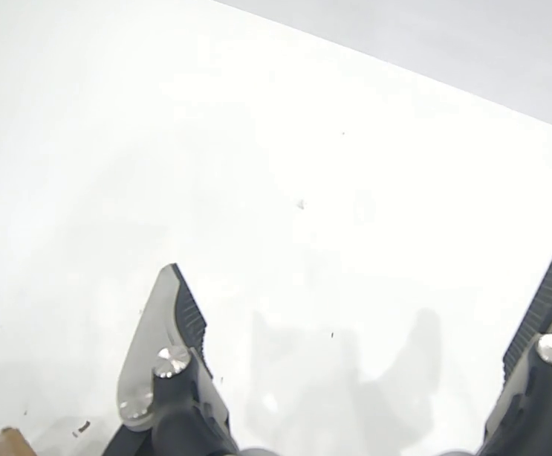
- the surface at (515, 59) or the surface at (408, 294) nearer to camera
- The surface at (408, 294)
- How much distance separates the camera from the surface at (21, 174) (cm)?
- 34.8 centimetres
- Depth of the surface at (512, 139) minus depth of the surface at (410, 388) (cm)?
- 7.3 centimetres
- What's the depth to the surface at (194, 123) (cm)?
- 34.7 centimetres
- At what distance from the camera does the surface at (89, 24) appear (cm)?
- 43.8 centimetres
